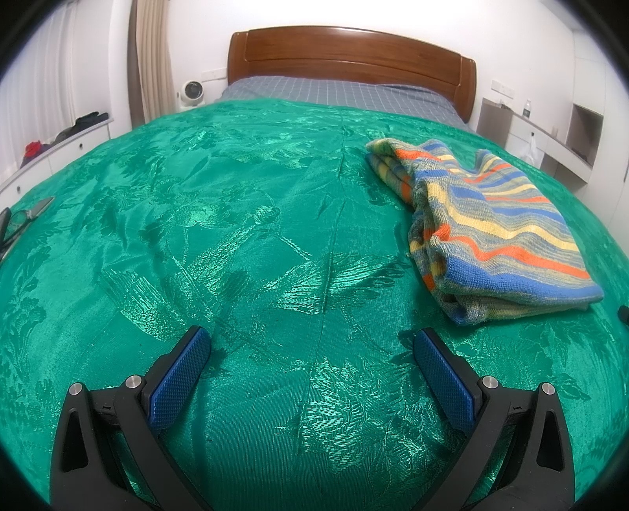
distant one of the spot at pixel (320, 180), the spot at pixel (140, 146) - The spot at pixel (140, 146)
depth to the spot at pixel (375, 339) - 10 cm
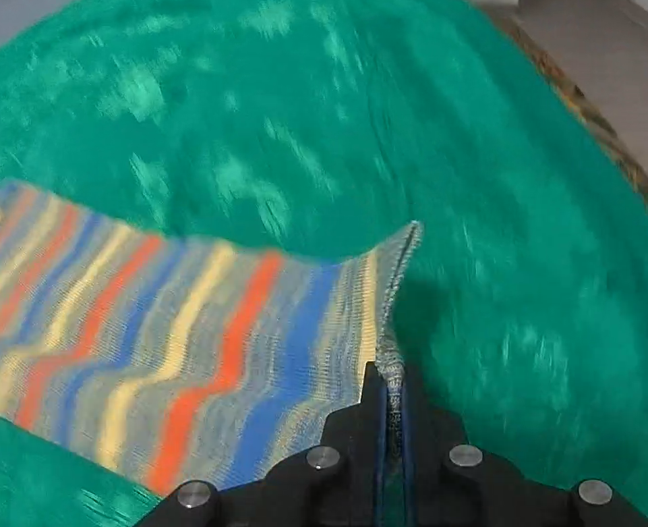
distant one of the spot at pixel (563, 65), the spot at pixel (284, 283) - The spot at pixel (563, 65)
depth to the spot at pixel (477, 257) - 17 cm
